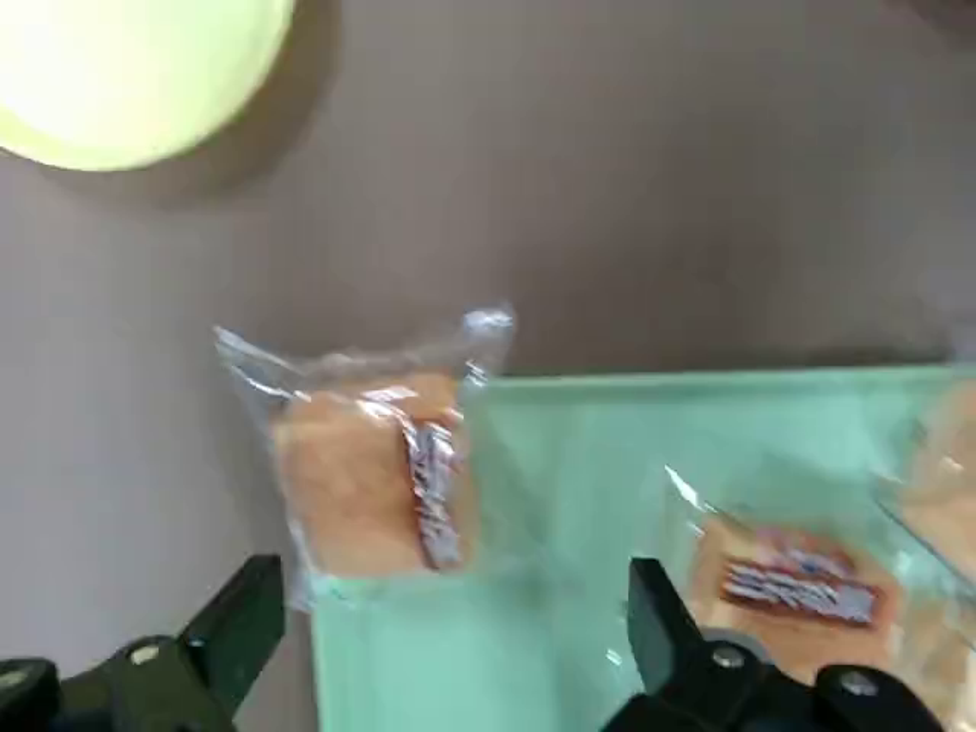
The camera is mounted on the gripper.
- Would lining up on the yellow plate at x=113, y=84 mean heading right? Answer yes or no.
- no
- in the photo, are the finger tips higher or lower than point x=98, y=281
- The finger tips are lower in the photo.
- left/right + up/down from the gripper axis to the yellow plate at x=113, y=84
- It's 0.167 metres to the left and 0.168 metres up in the gripper's frame.
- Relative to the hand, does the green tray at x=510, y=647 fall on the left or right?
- Right, that's it.
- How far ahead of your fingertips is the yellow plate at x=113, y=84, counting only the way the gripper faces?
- Something like 0.133 metres.
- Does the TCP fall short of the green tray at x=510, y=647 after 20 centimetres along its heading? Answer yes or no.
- no
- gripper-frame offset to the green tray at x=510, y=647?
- The TCP reaches the green tray at x=510, y=647 after a tool-frame translation of 0.016 metres to the right, 0.099 metres down and 0.122 metres forward.
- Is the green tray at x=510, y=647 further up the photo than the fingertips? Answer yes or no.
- No.
